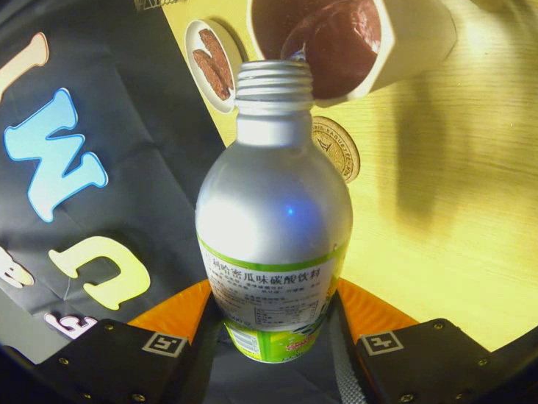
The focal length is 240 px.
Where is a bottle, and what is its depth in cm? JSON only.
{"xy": [274, 219], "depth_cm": 7.4}
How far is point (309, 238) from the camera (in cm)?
7.7
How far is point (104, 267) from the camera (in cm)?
57.4
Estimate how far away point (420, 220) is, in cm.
24.8
